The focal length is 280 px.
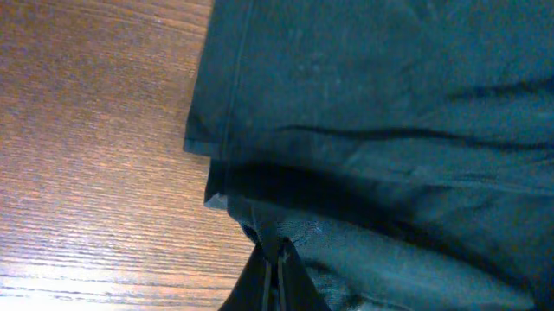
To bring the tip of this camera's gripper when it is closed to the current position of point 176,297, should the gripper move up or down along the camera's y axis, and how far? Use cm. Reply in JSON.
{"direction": "down", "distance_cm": 5.0}

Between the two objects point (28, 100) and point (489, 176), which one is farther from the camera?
point (489, 176)

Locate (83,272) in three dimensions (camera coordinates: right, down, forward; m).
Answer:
(-0.112, 0.067, 0.160)

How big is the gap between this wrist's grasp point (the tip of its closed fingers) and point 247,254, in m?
0.080

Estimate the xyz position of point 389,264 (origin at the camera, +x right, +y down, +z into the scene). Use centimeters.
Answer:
(6.7, 6.5, 16.7)

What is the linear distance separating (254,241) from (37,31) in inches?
6.70

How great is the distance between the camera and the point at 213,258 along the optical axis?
0.167m

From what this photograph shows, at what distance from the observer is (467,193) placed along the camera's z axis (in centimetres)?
17.7

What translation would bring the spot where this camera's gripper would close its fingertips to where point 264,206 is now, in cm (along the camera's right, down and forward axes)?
(-0.6, -0.5, 6.2)

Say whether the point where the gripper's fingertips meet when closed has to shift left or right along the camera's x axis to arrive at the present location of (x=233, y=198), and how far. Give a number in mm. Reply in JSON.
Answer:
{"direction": "left", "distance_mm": 24}

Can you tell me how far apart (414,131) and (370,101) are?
0.033m

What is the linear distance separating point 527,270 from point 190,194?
222 millimetres

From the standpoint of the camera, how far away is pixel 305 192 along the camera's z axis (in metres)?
0.167

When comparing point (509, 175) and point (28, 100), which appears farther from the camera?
point (509, 175)

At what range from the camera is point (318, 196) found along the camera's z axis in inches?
6.60

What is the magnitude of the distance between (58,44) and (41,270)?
0.128m

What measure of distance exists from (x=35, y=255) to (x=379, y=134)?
0.212 m

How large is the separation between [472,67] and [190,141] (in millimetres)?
182

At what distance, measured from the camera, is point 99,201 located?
0.525ft

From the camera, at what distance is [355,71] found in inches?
6.73

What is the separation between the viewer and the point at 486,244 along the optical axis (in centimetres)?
18.0

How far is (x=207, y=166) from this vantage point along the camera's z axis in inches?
6.51

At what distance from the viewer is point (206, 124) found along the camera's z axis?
16.4cm

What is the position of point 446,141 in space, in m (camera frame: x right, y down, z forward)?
(0.106, -0.009, 0.175)
